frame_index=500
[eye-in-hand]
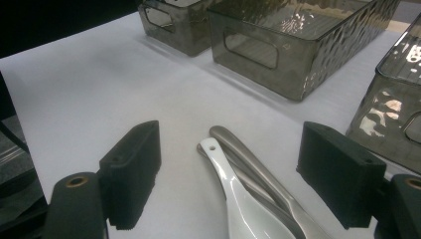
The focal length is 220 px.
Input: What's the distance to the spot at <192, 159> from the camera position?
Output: 21.3 cm
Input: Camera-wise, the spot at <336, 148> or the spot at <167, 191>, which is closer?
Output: The spot at <336, 148>
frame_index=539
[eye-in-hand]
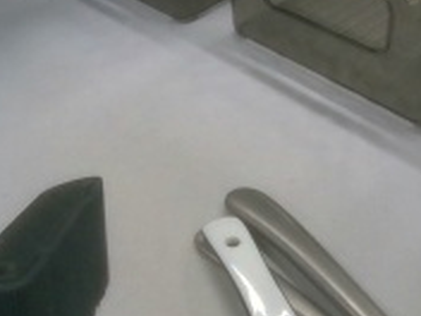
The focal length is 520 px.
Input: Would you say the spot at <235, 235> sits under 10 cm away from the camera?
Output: No
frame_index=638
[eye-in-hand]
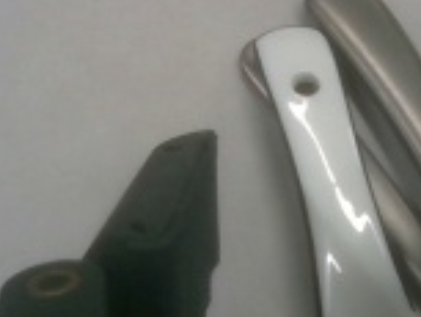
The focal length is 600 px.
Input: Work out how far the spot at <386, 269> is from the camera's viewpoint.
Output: 10.9 cm
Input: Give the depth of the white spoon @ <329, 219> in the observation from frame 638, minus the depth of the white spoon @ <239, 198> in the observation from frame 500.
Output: -5.8 cm
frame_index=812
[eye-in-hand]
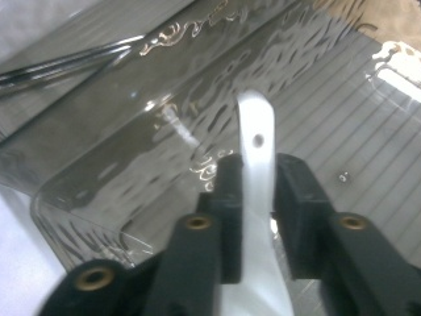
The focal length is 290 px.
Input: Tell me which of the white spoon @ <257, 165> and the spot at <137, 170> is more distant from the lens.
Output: The spot at <137, 170>
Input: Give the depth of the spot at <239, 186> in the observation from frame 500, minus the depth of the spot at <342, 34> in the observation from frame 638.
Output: 4.6 cm
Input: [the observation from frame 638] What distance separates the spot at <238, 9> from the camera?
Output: 15.1 cm
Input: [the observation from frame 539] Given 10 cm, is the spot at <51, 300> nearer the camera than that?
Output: Yes
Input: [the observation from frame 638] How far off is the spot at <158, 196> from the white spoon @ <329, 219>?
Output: 5.3 cm
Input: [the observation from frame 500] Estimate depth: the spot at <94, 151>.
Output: 23.4 cm
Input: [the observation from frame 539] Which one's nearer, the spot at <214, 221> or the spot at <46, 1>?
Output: The spot at <214, 221>
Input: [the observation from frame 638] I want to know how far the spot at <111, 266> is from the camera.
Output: 7.1 cm
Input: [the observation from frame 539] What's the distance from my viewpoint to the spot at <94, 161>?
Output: 26.4 cm
